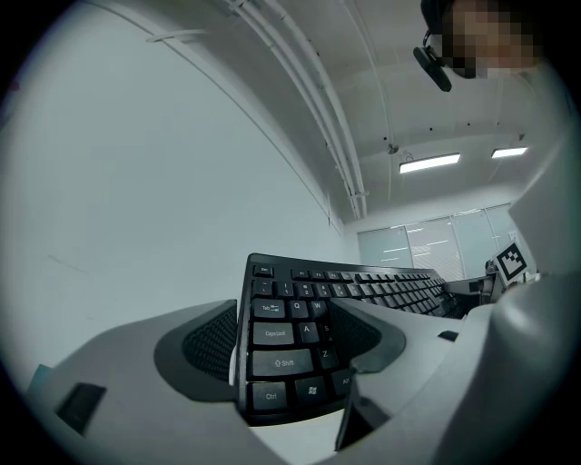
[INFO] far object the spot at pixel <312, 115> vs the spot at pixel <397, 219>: the spot at pixel <397, 219>
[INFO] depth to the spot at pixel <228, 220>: 0.57m
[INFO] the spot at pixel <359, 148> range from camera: 2.45m
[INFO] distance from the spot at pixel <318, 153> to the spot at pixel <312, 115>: 0.69m
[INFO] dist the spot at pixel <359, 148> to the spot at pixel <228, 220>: 3.07m
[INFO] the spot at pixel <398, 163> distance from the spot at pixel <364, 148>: 0.84m
